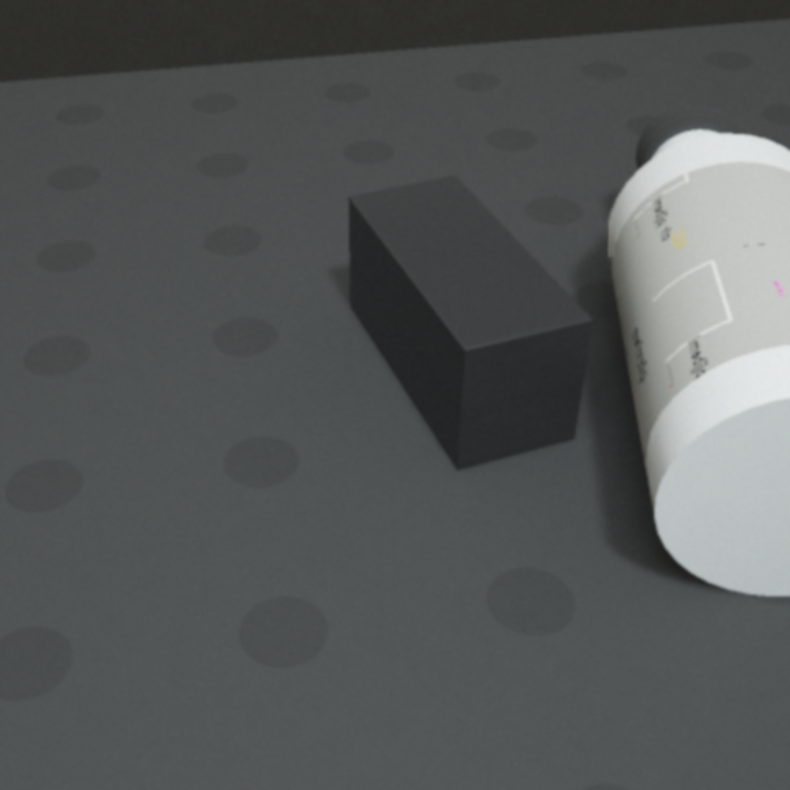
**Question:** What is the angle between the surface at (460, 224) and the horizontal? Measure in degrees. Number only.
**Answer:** 0

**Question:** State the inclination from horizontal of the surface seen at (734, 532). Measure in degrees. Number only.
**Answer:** 90

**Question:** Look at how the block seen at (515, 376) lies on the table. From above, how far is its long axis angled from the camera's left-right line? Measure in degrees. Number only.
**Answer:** 68

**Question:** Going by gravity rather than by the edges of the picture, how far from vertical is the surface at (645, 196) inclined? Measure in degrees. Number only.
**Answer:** 38

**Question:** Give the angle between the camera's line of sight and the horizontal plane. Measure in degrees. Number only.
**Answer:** 39

